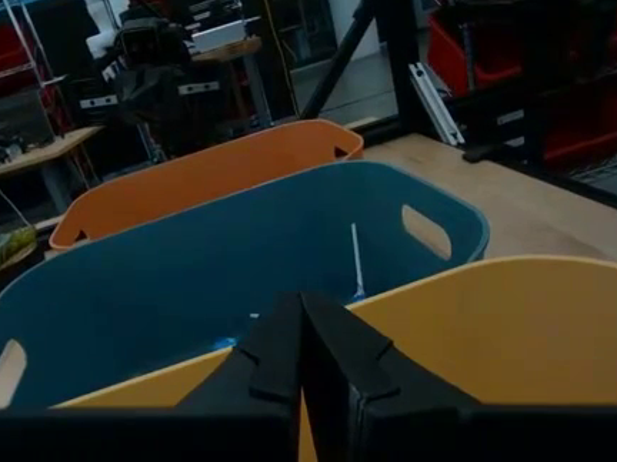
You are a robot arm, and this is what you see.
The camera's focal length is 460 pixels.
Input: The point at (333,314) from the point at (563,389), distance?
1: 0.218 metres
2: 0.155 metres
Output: 2
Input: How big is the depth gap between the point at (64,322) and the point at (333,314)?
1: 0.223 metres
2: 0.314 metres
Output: 1
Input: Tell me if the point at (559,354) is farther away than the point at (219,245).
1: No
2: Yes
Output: 1
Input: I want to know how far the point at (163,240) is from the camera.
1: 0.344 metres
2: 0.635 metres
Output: 1
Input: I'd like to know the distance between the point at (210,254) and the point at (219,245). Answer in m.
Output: 0.010 metres
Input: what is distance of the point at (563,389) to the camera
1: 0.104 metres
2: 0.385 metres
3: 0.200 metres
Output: 3
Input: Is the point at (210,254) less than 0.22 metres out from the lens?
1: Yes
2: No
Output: 2
